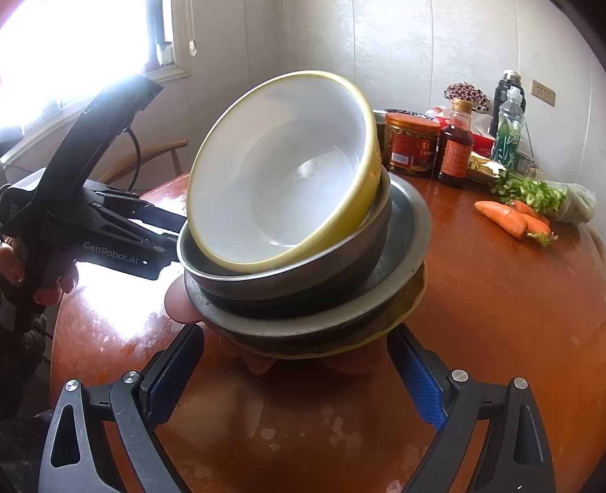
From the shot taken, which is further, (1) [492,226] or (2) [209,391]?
(1) [492,226]

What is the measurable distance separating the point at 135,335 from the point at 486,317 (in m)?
0.326

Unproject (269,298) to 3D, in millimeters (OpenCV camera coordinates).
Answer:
(-13, 20, 90)

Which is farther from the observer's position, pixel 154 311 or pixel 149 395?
pixel 154 311

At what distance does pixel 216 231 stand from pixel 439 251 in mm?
232

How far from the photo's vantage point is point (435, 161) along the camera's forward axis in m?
0.378

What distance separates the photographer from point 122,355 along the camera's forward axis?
152mm

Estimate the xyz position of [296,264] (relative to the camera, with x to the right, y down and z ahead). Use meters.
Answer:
(-0.002, 0.006, 0.083)

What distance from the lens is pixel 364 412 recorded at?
0.126m

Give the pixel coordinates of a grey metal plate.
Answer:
(403, 233)

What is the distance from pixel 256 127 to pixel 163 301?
177 millimetres

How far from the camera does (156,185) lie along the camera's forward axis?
930 mm

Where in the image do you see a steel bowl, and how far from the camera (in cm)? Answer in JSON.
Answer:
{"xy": [302, 272], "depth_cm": 8.4}

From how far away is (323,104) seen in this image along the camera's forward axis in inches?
4.53

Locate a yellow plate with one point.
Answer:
(411, 303)

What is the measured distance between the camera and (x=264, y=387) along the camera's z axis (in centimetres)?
14.3

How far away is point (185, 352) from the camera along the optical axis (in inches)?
3.56

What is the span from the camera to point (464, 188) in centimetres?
36.4

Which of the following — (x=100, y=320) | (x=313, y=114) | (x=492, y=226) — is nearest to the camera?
(x=313, y=114)

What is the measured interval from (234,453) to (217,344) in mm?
86
